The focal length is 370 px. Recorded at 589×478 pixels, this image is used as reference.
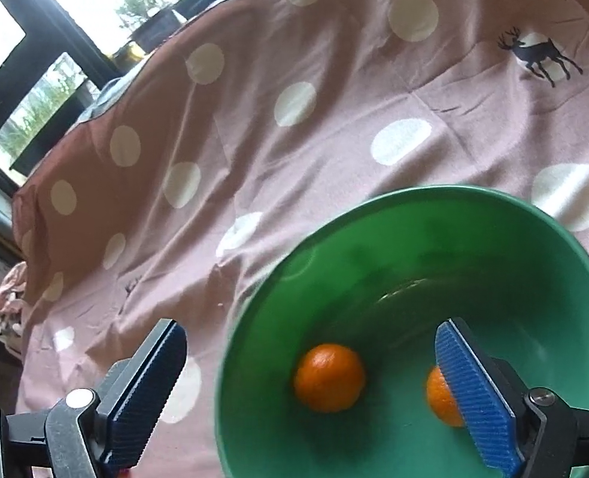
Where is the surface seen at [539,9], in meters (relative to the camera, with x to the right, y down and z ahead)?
(0.285, -0.268, 0.299)

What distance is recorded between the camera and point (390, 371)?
22.7 cm

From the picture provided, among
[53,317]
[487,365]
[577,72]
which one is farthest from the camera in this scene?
[53,317]

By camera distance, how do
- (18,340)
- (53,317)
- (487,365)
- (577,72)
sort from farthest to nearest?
(18,340) > (53,317) > (577,72) > (487,365)

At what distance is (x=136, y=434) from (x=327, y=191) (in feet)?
1.066

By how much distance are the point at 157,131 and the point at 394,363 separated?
516 mm

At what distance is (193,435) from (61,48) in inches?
48.30

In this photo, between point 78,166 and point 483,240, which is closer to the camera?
point 483,240

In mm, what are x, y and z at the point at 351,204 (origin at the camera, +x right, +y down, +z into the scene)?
(54, -33, 344)

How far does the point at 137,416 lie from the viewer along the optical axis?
0.078 meters

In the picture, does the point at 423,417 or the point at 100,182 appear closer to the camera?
the point at 423,417

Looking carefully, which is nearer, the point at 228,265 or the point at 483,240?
the point at 483,240

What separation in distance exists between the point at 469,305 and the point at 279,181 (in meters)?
0.278

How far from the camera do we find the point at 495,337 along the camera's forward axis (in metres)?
0.196

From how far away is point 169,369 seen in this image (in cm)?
9.9

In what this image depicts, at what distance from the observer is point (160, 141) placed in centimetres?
56.6

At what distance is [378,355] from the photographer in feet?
0.782

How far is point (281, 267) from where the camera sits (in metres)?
0.237

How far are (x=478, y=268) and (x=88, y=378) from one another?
0.441 metres

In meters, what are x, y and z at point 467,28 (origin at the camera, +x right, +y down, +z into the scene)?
(0.204, -0.251, 0.353)

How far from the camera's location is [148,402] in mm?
84

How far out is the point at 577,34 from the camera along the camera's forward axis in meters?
0.277

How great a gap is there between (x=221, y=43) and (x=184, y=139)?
16.5 cm
